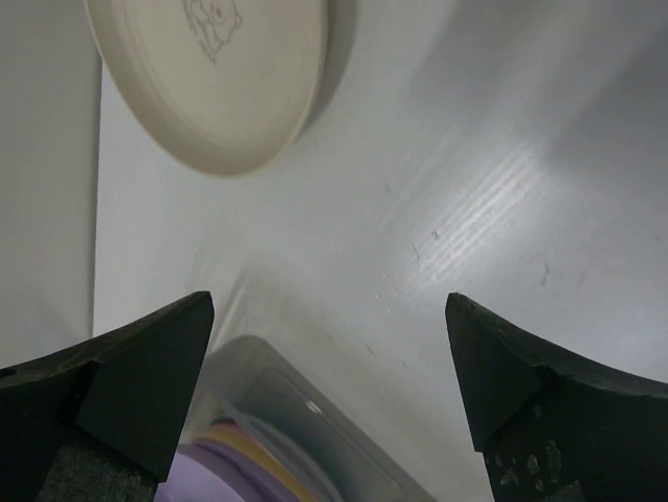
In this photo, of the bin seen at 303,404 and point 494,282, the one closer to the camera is point 494,282.
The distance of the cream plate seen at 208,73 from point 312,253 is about 145 millimeters.
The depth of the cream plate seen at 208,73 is 284 millimeters.
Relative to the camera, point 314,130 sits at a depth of 260 millimeters.
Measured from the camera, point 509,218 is 214 millimeters away.
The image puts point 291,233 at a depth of 311 millimeters.
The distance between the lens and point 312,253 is 308 millimeters.
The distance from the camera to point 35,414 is 66 millimeters.
